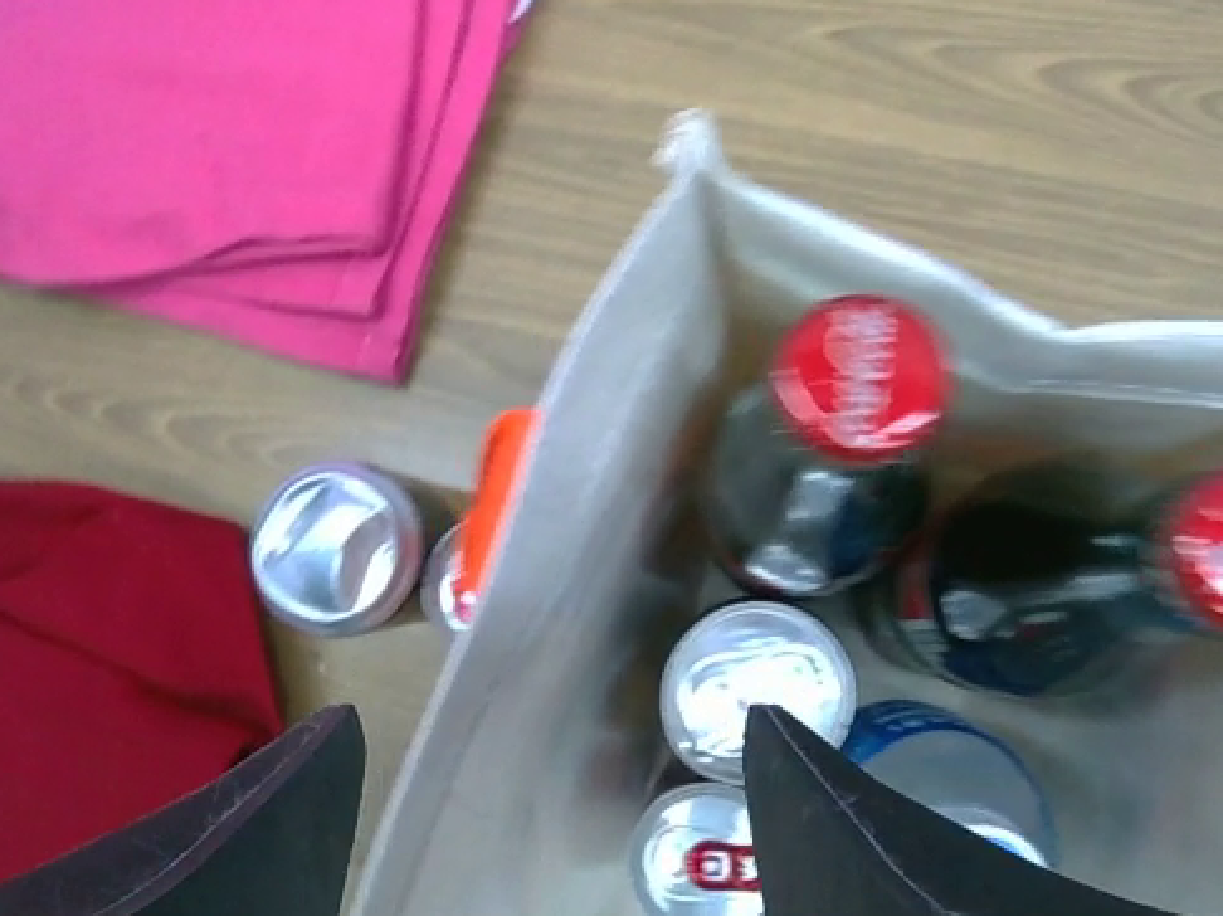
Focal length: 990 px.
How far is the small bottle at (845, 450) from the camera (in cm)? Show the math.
Real span: about 4.7 cm
Opposite edges: (724, 424), (923, 468)
Span in pixels = sqrt((923 - 724)^2 + (468 - 424)^2) = 204 px
Distance from the camera = focal length * real span / span in pixels = 990 * 4.7 / 204 = 22.8 cm
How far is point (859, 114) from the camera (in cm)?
43.2
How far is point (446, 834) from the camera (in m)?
0.216
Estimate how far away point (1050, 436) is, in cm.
22.2
